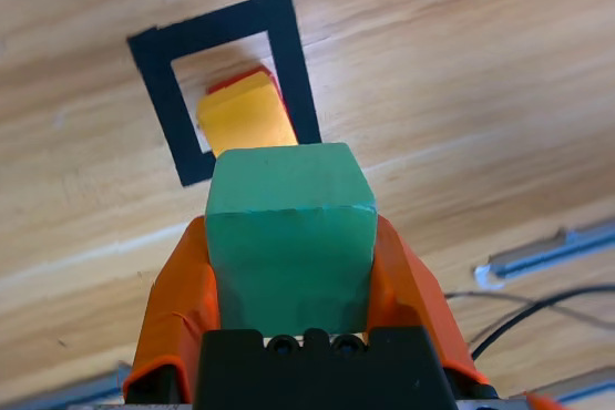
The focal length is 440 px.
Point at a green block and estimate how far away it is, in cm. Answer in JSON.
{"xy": [290, 211], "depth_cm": 10.6}
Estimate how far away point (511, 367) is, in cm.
43.1
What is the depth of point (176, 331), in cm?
9.4
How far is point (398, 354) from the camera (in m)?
0.076
